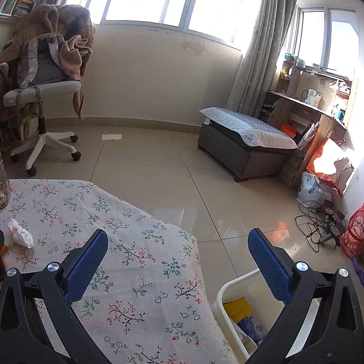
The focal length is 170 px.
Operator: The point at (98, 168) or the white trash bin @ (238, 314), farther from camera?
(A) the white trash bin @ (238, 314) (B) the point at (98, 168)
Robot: B
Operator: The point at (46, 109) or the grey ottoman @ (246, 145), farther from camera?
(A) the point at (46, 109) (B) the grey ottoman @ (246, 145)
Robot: A
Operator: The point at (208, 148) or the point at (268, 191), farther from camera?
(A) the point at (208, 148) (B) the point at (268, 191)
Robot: A
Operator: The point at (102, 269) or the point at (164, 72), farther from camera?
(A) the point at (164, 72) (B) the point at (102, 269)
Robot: A
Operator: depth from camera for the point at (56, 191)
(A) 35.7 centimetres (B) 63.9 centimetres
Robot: A
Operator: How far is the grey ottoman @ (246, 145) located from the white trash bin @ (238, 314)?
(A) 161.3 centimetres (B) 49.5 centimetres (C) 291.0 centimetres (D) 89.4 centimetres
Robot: D
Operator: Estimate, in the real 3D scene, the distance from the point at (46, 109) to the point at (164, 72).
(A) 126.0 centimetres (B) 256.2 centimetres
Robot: A
